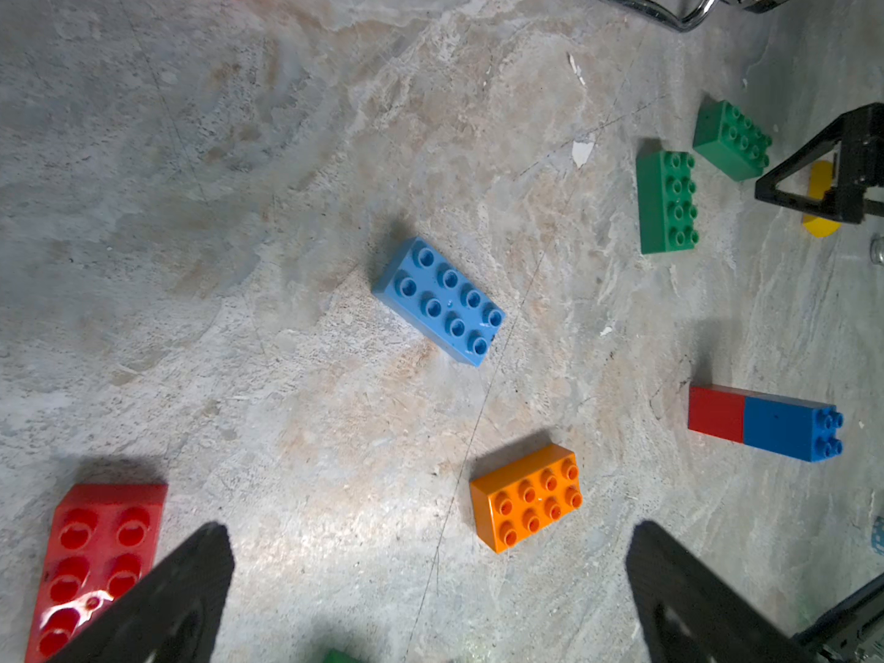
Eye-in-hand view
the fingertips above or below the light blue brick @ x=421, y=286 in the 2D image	below
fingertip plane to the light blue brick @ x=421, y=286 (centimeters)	11.7
